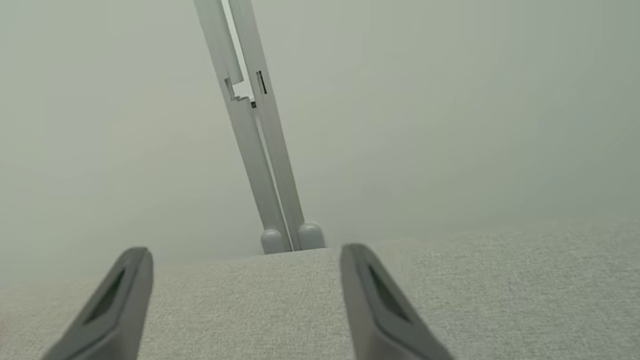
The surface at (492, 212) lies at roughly 31 in from the camera.
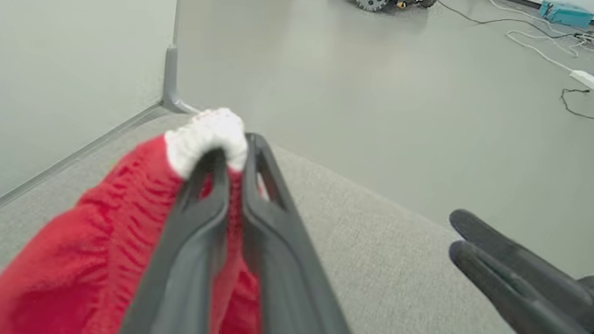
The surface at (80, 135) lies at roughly 36 in from the camera.
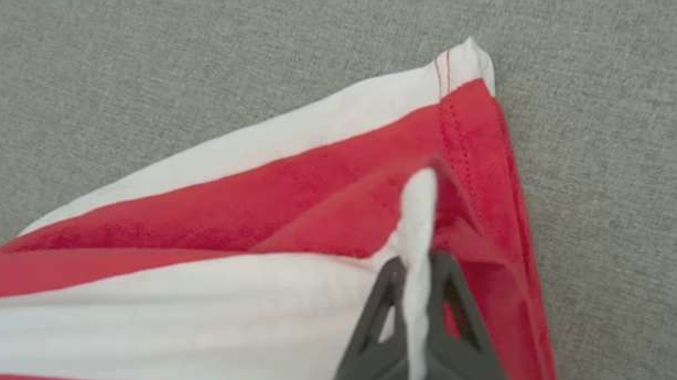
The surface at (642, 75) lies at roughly 7 in from the camera.
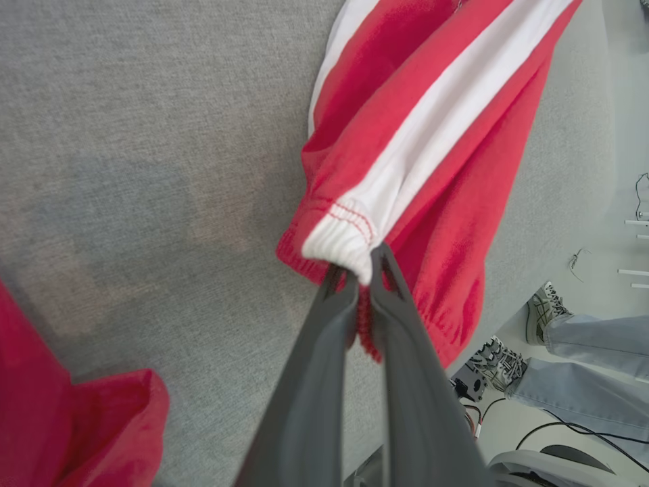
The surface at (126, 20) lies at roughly 6 in from the camera.
